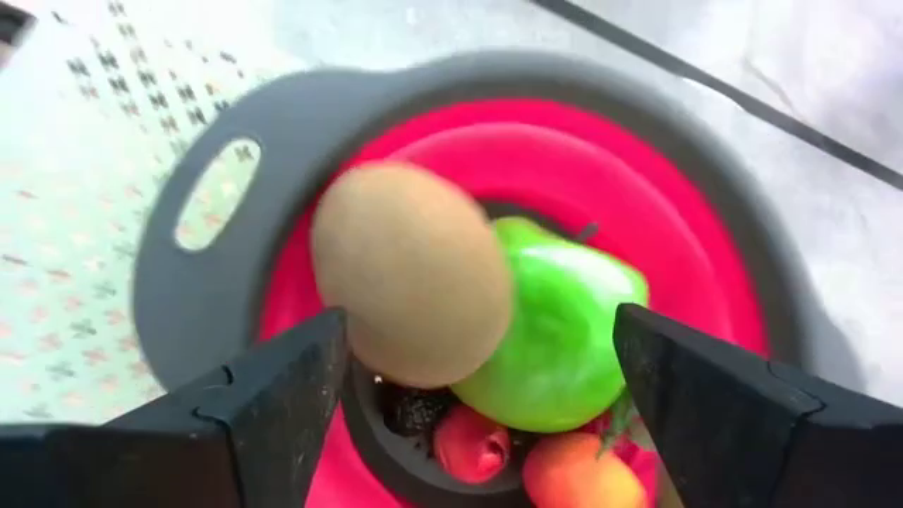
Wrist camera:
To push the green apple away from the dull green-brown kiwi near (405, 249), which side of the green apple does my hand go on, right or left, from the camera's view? Left
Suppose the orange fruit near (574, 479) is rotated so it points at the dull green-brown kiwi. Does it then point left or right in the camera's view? Left
